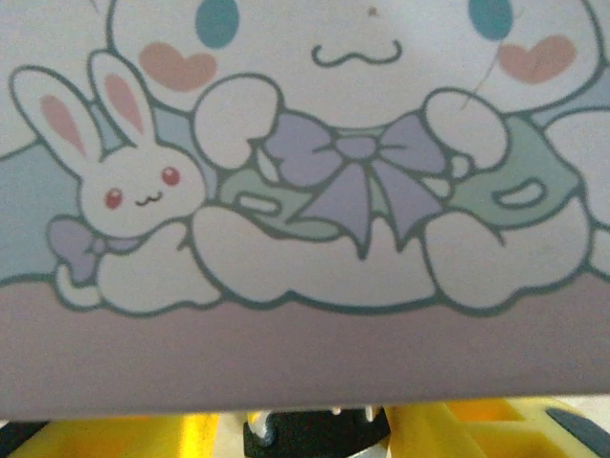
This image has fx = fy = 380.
which is deeper the spot at [22, 155] or the spot at [348, 426]
Answer: The spot at [348, 426].
Please tell me the depth of the spot at [204, 100] as seen from the camera. A rough figure will do. Say it as you would aloud.
Answer: Two inches.
Give me the range from the camera to the spot at [211, 419]. A rough figure will do. Say it as you would aloud.
Answer: Three inches.
Of the spot at [442, 418] and the padlock located at [315, 439], is the latter farther from the camera?
Answer: Yes.
Could you work out the distance between the spot at [22, 155] and the padlock located at [315, 439]? A rough figure will do. Say it as you would aloud.
Answer: Three inches.
depth from camera for the spot at [64, 41]
A rough figure will do. Say it as you would aloud.
Answer: Two inches.
